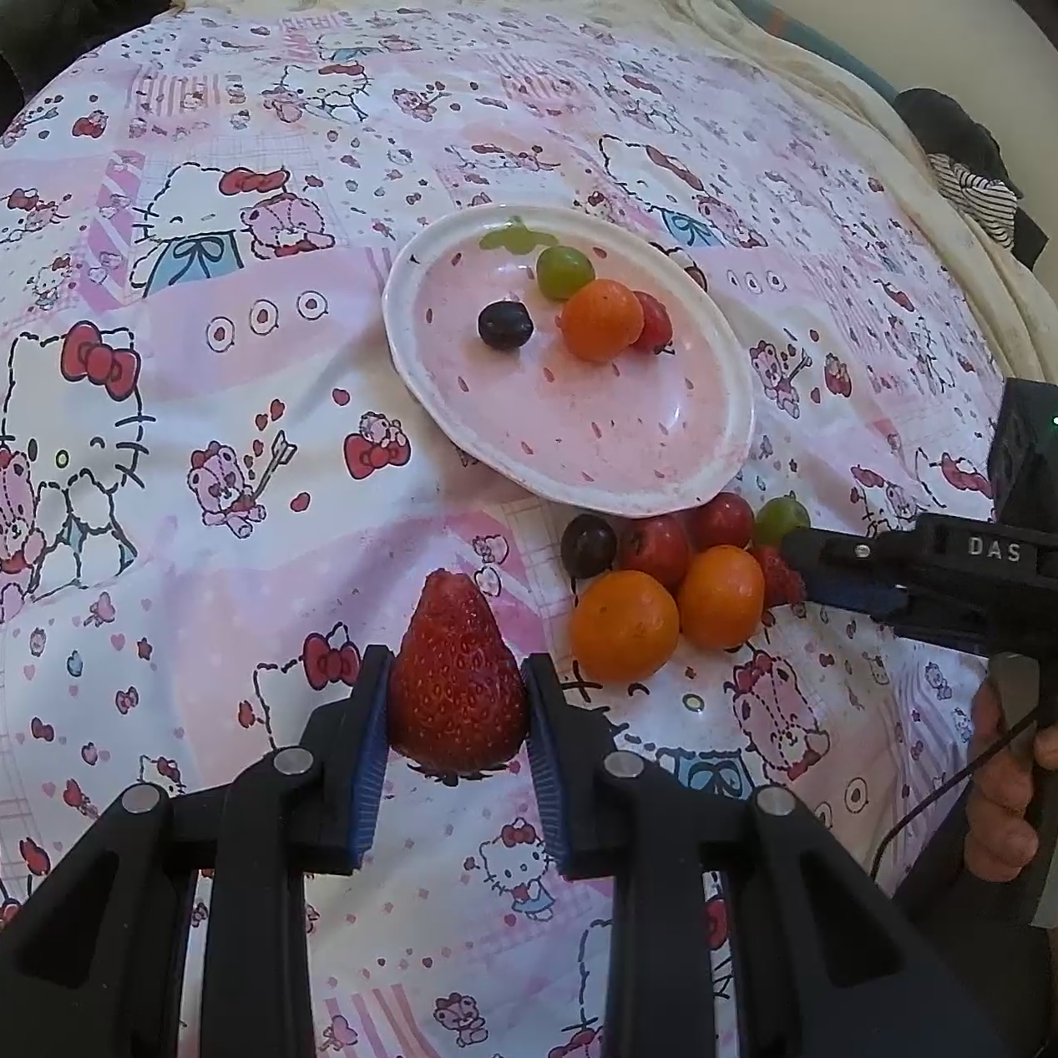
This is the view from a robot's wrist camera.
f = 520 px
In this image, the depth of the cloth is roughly 0.183 m.
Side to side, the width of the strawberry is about 0.026 m.
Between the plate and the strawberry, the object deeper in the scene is the plate.
